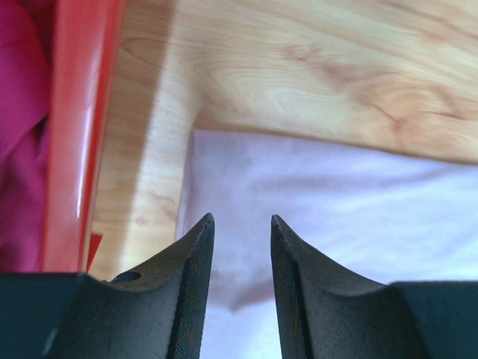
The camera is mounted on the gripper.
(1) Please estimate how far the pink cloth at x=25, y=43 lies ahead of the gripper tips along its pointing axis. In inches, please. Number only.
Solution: 0.3
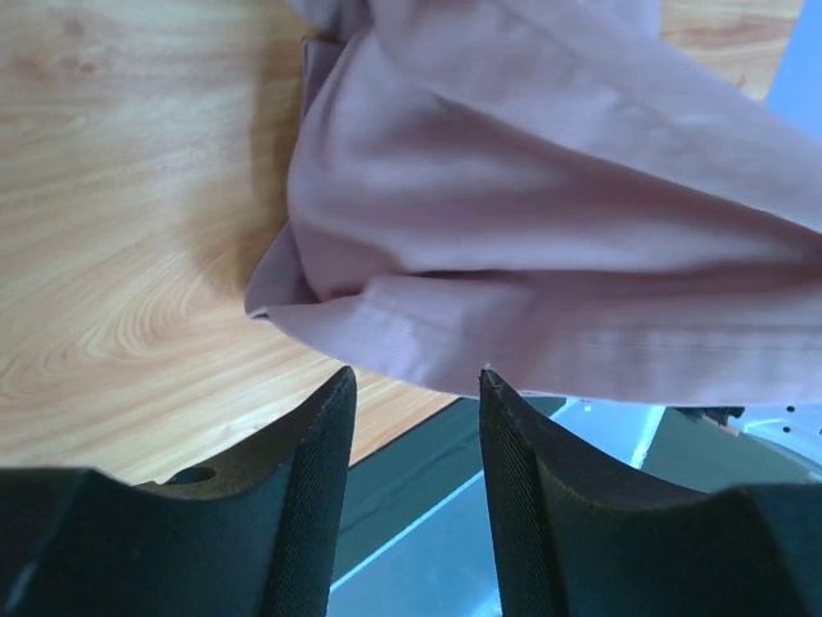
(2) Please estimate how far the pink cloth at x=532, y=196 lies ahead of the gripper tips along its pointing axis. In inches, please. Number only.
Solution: 2.9
